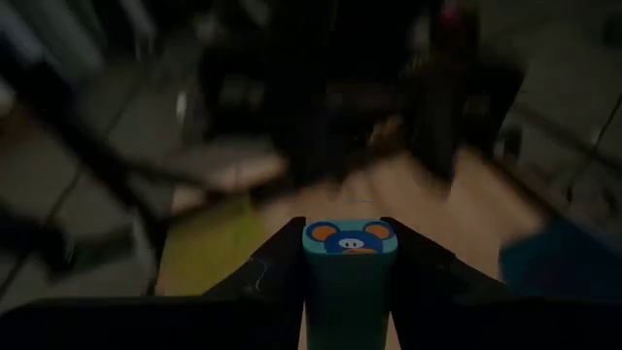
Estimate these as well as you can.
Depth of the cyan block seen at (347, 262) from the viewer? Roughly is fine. 80 mm
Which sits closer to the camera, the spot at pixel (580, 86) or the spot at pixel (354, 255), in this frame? the spot at pixel (354, 255)
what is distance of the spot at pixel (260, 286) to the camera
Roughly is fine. 61 mm
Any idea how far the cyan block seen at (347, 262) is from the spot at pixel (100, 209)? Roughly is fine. 2975 mm
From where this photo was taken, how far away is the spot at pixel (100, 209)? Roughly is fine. 2501 mm
